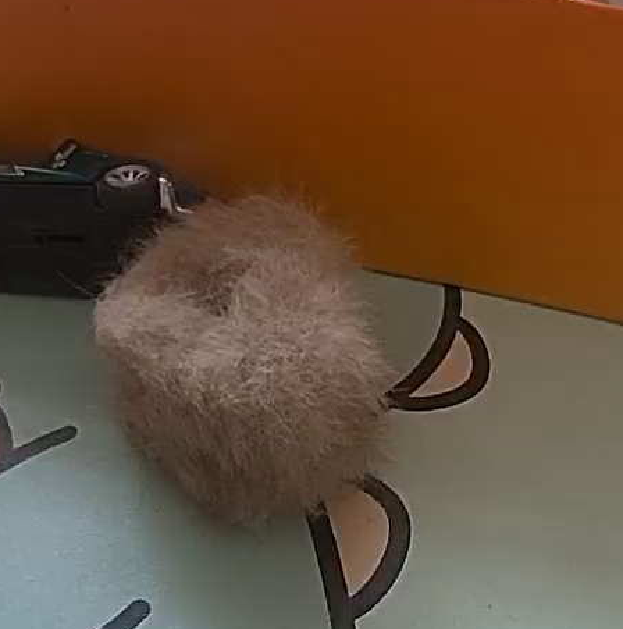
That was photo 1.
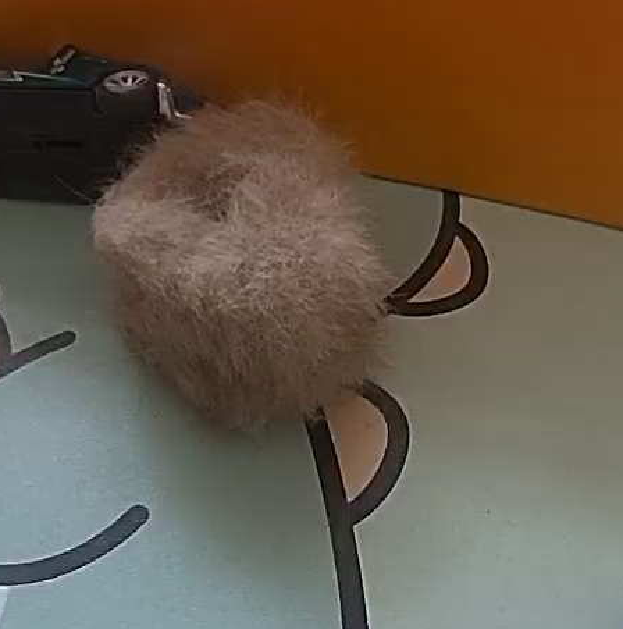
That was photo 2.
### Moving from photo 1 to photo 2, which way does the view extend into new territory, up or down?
Down

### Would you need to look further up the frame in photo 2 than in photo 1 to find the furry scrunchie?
Yes

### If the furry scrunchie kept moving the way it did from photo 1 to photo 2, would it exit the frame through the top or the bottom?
The top

